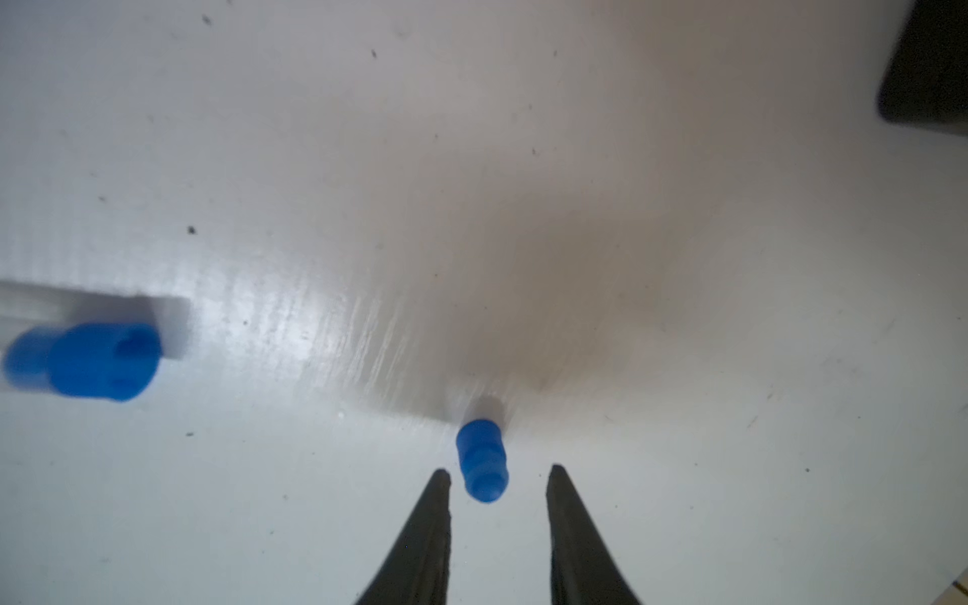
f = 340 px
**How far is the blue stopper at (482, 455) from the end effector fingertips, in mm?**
14 millimetres

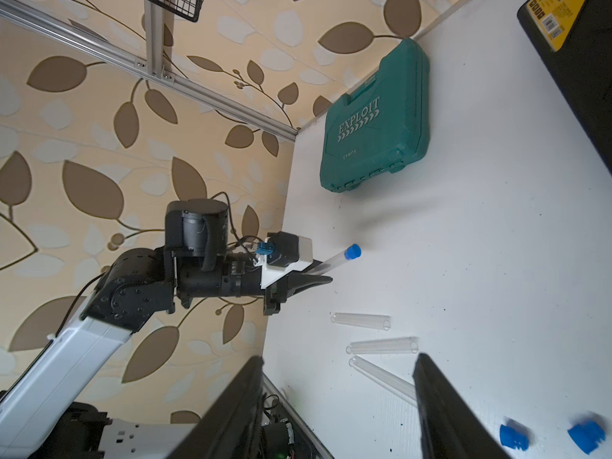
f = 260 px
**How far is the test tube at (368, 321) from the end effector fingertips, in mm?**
355 millimetres

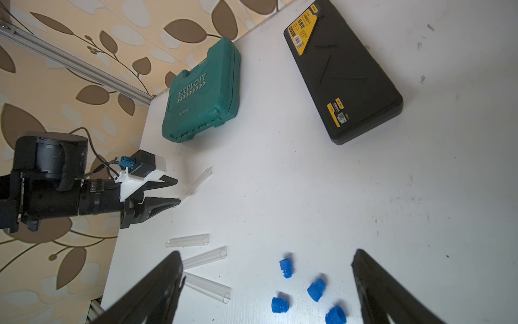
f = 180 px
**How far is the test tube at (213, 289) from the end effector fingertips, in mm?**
301 millimetres

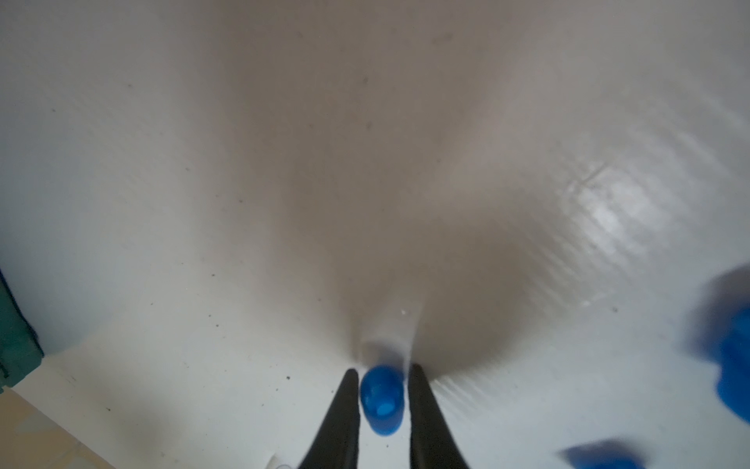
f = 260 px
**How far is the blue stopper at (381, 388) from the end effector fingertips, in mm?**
8 millimetres

